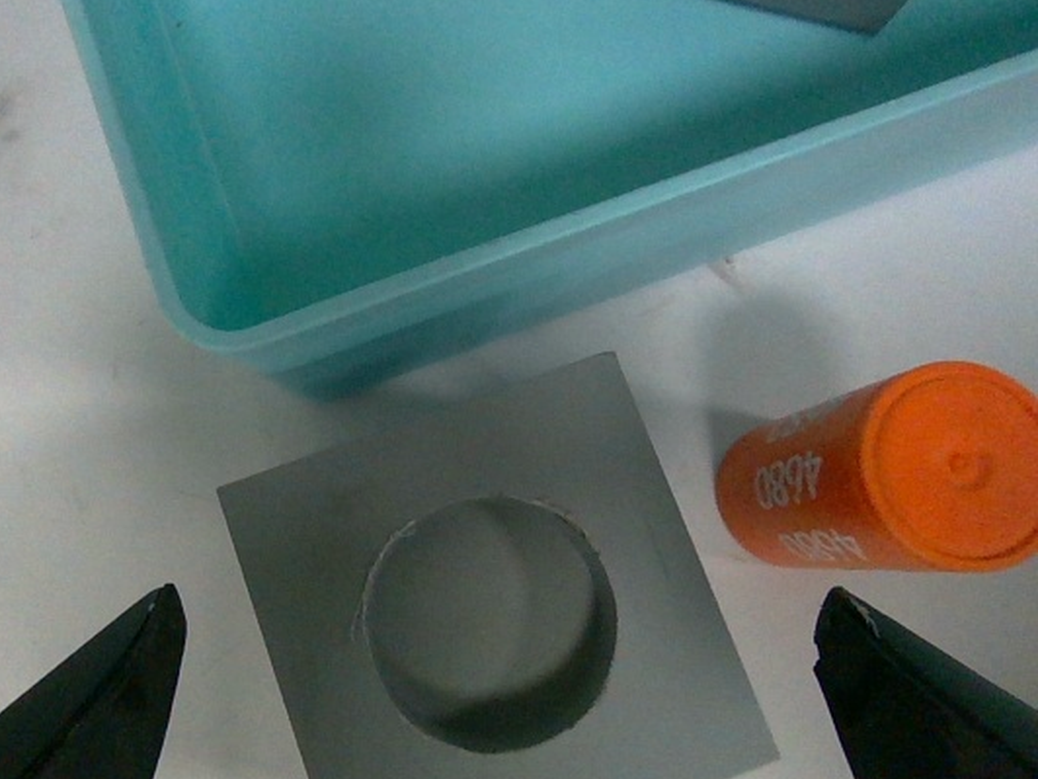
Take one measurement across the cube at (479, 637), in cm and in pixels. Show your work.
True size ≈ 8.7 cm
Edges: (285, 706), (697, 562)
Size in the image = sqrt((697 - 285)^2 + (706 - 562)^2) = 436 px
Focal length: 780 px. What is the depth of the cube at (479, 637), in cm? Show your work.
Distance from the camera = focal length * true size / size in the image = 780 * 8.7 / 436 = 15.6 cm
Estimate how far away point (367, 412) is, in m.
0.238
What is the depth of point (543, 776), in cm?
14.9
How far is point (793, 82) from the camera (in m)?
0.255
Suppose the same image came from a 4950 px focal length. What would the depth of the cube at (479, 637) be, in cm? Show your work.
Distance from the camera = focal length * true size / size in the image = 4950 * 8.7 / 436 = 98.8 cm
